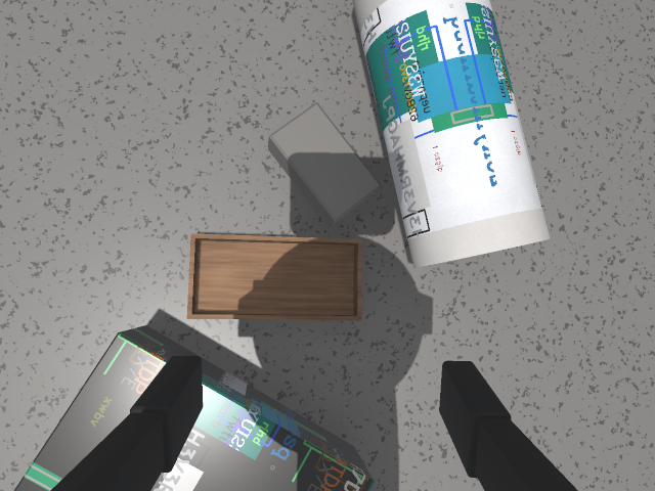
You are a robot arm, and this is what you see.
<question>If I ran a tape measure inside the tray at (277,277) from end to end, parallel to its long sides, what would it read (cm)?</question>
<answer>8.6 cm</answer>
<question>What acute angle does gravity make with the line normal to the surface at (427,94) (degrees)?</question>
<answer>36°</answer>
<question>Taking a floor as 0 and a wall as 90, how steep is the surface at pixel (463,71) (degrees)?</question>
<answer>6°</answer>
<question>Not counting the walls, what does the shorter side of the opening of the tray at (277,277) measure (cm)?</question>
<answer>3.9 cm</answer>
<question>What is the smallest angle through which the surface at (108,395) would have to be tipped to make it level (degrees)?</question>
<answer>0°</answer>
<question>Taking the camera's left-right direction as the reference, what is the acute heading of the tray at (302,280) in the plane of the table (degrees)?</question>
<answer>1°</answer>
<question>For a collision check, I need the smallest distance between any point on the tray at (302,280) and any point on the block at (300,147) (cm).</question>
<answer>0.7 cm</answer>
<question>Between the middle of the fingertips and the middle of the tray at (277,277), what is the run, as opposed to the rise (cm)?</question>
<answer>3.4 cm</answer>
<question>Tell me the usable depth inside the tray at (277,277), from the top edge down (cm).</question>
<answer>1.1 cm</answer>
